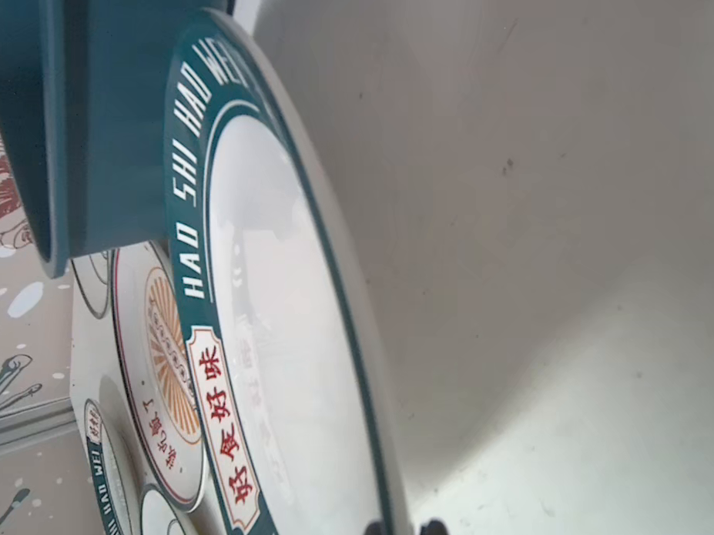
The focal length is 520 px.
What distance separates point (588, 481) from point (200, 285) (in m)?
0.153

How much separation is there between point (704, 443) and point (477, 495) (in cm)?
7.2

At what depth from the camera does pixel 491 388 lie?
144 millimetres

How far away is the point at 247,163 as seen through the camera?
0.150 m

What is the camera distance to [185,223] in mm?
205

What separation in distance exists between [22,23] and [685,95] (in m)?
0.426

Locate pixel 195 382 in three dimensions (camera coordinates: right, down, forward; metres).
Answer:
(-0.067, 0.045, 0.229)

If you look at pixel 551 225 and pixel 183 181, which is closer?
pixel 551 225

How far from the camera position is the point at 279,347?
0.559 feet

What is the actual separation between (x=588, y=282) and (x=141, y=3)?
0.592ft

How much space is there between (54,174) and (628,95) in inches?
8.09

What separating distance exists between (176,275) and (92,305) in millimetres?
324

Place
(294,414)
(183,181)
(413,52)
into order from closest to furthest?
(413,52) → (294,414) → (183,181)

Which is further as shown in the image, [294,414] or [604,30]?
[294,414]

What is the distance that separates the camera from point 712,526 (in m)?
0.101

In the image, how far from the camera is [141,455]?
1.677 ft

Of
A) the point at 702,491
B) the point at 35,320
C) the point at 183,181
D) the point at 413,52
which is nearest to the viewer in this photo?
the point at 702,491

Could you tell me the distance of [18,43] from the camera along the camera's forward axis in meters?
0.379

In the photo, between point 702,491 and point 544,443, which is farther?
point 544,443

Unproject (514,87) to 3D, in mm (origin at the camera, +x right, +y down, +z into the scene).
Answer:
(39, -41, 122)

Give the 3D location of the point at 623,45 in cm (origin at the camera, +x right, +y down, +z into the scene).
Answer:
(5.4, -4.2, 9.9)

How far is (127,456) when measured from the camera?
1.781 ft

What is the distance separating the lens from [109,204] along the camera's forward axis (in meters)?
0.240
